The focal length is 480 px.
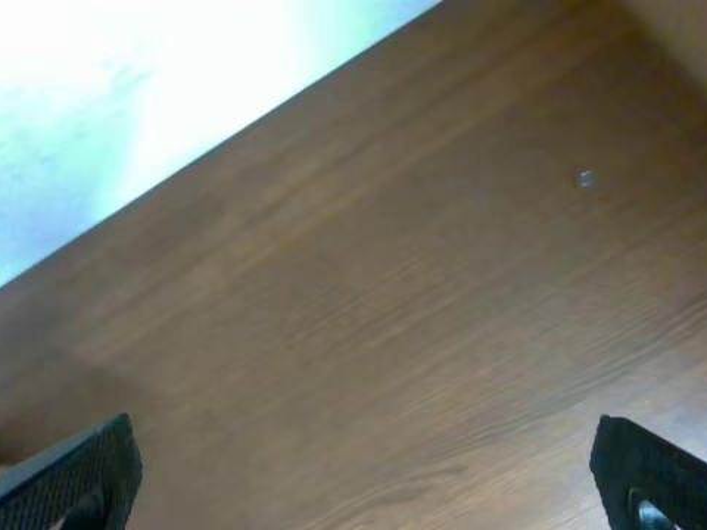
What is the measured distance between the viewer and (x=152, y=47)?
40.2 cm

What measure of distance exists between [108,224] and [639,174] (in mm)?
567

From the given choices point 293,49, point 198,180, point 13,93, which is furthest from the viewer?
point 198,180

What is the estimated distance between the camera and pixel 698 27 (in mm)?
406

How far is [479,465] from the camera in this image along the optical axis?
1.365 feet

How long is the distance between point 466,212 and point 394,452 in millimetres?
237

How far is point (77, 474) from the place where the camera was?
76 mm

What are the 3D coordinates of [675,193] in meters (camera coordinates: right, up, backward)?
(0.295, 0.065, -0.424)

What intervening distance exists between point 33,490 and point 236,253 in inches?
17.96

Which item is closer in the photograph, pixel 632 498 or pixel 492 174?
pixel 632 498

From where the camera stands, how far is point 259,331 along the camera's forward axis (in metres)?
0.490

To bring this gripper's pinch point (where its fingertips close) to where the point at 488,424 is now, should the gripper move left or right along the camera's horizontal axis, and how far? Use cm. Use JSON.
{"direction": "right", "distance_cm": 11.7}

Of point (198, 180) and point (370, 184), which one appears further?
point (198, 180)

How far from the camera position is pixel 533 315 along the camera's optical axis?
43.2cm

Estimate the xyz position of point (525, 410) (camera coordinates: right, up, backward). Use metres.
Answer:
(0.152, -0.128, -0.417)

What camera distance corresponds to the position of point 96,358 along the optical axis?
1.729ft

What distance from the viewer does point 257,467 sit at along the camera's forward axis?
0.462 meters

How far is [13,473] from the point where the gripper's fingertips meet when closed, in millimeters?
58

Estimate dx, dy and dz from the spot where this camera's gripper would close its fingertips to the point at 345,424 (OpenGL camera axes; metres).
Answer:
(-0.010, -0.116, -0.356)

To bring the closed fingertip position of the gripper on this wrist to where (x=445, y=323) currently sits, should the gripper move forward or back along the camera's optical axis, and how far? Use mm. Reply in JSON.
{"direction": "forward", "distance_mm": 354}

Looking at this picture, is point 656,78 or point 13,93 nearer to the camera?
point 13,93

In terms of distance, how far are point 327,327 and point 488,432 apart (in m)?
0.177

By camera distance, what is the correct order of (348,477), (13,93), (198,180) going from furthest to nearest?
(198,180) > (348,477) > (13,93)

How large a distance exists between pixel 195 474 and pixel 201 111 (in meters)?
0.364

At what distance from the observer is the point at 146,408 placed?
50.1 centimetres

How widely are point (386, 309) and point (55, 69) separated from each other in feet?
1.119

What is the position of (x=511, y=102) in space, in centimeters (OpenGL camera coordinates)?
(16.1, 16.6, -47.9)
